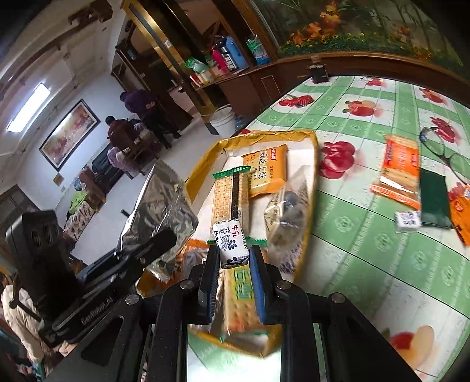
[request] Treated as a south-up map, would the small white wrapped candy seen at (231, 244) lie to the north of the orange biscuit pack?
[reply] Yes.
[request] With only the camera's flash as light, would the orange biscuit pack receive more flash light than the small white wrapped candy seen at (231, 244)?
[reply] No.
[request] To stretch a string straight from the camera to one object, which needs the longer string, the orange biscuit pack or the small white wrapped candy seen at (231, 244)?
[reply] The orange biscuit pack.
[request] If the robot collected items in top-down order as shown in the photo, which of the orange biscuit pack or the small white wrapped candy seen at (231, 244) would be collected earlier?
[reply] The orange biscuit pack.
